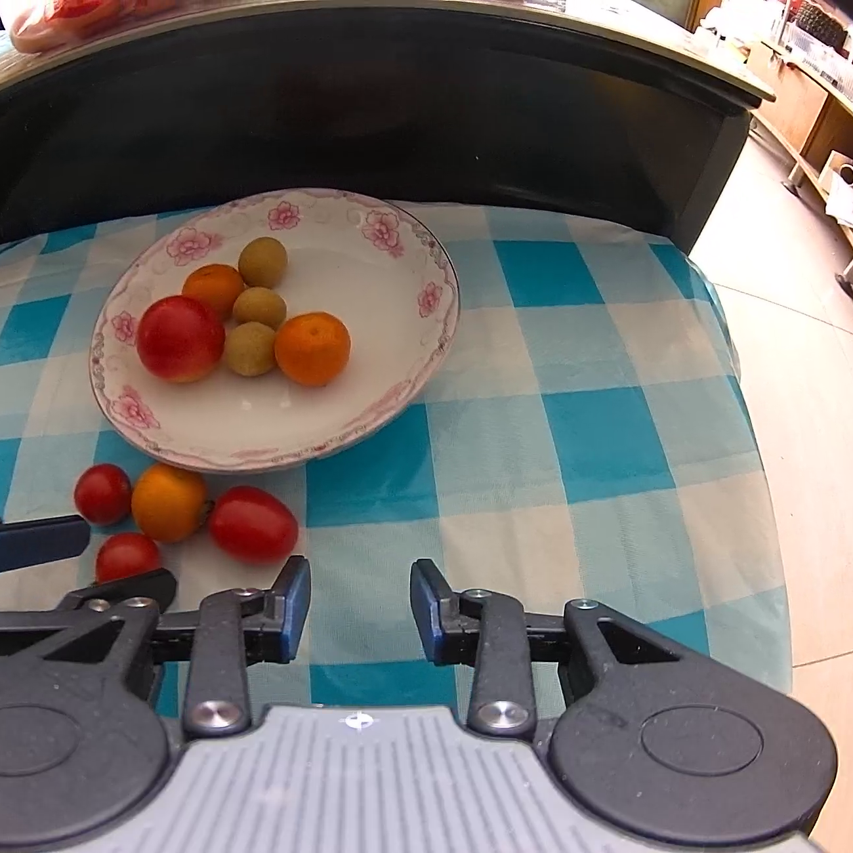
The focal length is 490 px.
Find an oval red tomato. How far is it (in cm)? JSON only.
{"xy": [252, 523], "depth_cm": 18.1}
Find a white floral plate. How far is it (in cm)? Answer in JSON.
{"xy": [419, 342], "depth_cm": 21.4}
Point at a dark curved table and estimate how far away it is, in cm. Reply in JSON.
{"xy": [353, 98], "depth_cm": 22.0}
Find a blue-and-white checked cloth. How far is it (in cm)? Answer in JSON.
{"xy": [582, 420], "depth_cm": 21.1}
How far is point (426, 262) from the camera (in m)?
0.227
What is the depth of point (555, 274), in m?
0.254
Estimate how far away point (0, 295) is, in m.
0.286
